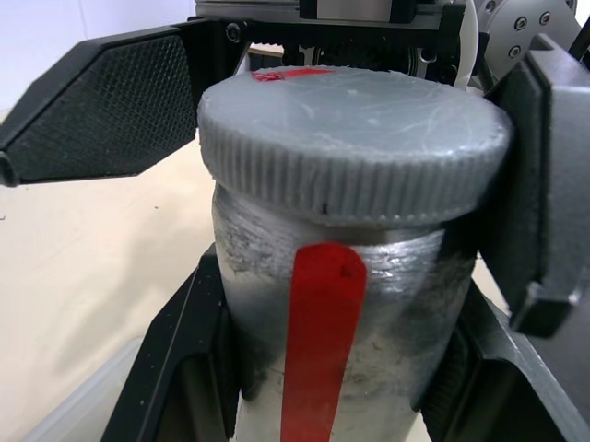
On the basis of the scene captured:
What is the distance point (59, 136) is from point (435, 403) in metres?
0.08

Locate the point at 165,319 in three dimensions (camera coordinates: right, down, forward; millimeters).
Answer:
(-23, 17, 63)

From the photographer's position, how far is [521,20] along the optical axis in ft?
0.53

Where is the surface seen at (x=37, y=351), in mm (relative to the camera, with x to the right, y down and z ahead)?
(-180, 91, 251)

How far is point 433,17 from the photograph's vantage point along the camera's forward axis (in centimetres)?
8.3

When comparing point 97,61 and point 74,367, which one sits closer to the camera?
point 97,61

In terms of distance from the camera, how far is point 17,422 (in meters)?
0.21

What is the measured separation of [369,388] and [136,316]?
262 mm

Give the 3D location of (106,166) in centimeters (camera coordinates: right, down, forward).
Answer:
(-3.7, -1.1, 7.0)

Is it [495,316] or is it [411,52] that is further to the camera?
[411,52]

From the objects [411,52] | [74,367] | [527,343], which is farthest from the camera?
[74,367]

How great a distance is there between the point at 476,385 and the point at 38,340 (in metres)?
0.30

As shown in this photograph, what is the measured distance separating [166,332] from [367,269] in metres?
0.04

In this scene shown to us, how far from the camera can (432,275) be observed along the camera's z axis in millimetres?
55

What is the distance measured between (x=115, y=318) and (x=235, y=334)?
0.25 meters

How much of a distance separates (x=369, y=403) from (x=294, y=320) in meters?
0.02

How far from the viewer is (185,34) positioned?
7.8 centimetres

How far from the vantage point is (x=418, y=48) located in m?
0.09

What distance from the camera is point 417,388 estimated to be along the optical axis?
0.211ft

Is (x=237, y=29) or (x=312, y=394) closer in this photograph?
(x=312, y=394)

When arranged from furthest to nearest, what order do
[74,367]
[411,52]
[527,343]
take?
[74,367]
[411,52]
[527,343]

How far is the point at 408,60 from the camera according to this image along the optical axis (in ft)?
0.31

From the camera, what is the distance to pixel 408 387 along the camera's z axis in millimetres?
63
